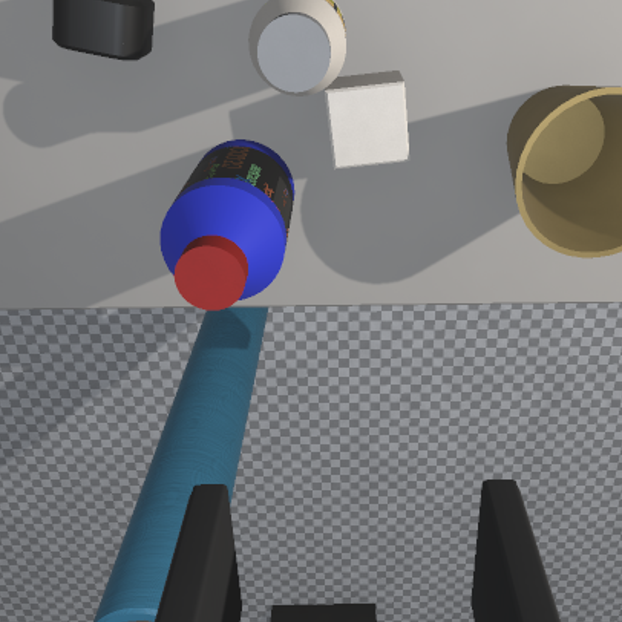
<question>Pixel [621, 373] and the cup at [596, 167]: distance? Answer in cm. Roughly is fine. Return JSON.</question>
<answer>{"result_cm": 117}</answer>
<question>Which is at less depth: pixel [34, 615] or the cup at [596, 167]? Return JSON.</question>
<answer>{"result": "cup at [596, 167]"}</answer>
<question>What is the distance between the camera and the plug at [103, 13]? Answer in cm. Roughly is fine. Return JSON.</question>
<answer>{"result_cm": 35}</answer>
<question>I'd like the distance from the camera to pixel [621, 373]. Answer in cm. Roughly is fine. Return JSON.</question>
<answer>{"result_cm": 145}</answer>
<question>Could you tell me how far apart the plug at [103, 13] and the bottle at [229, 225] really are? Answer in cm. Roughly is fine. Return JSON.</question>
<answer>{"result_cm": 12}</answer>
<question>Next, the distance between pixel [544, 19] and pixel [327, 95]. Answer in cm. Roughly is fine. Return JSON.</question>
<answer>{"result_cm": 12}</answer>
